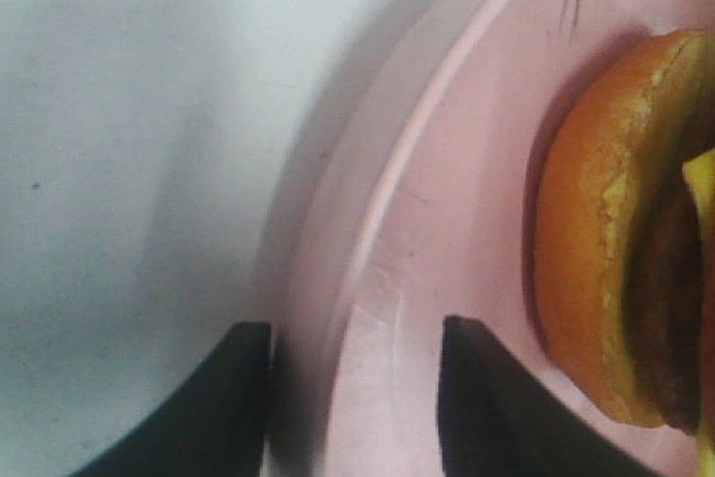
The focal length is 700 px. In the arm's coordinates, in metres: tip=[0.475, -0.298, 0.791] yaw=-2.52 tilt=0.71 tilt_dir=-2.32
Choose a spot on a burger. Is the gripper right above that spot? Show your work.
Burger: at (672, 245)
Spot straight below the gripper: (254, 314)
Offset right in the picture ≈ 0.073 m
Offset up in the picture ≈ 0.012 m
Picture right, in the arm's axes = (cos(yaw), sin(yaw)) = (cos(-2.52), sin(-2.52)) = (-0.813, -0.582)
Picture up, in the arm's axes = (-sin(yaw), cos(yaw)) = (0.582, -0.813)
Move = offset right × picture right + offset up × picture up = 0.073 × (-0.813, -0.582) + 0.012 × (0.582, -0.813) = (-0.052, -0.052) m
New position = tip + move = (0.475, -0.298) + (-0.052, -0.052) = (0.423, -0.350) m
Length of the move = √((-0.052)² + (-0.052)²) = 0.074 m
Lined up (within 0.02 m)? 0.074 ≥ 0.02, so no
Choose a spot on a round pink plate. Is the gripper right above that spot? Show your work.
Round pink plate: at (468, 148)
Spot straight below the gripper: (254, 314)
Offset right in the picture ≈ 0.048 m
Offset up in the picture ≈ 0.031 m
Picture right, in the arm's axes = (cos(yaw), sin(yaw)) = (cos(-2.52), sin(-2.52)) = (-0.813, -0.582)
Picture up, in the arm's axes = (-sin(yaw), cos(yaw)) = (0.582, -0.813)
Move = offset right × picture right + offset up × picture up = 0.048 × (-0.813, -0.582) + 0.031 × (0.582, -0.813) = (-0.021, -0.053) m
New position = tip + move = (0.475, -0.298) + (-0.021, -0.053) = (0.454, -0.351) m
Length of the move = √((-0.021)² + (-0.053)²) = 0.057 m
Lined up (within 0.02 m)? 0.057 ≥ 0.02, so no
